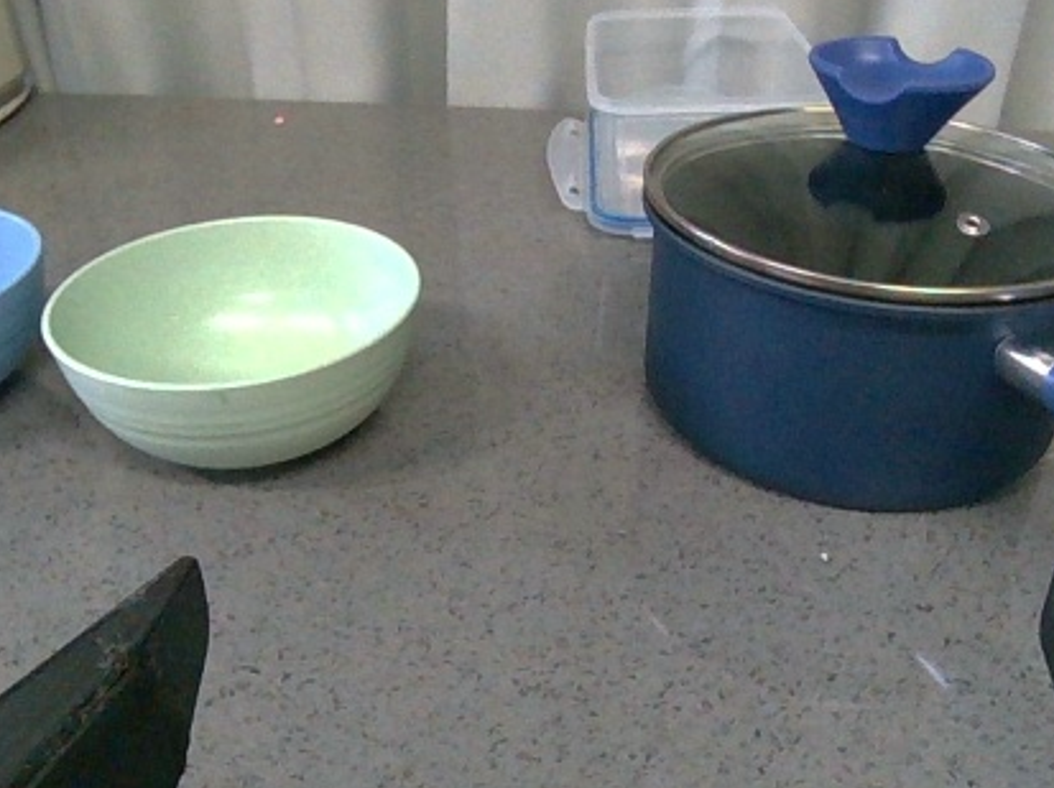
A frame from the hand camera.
- the green bowl width, estimated: 12.3 centimeters.
- the green bowl distance to camera: 42.4 centimeters.
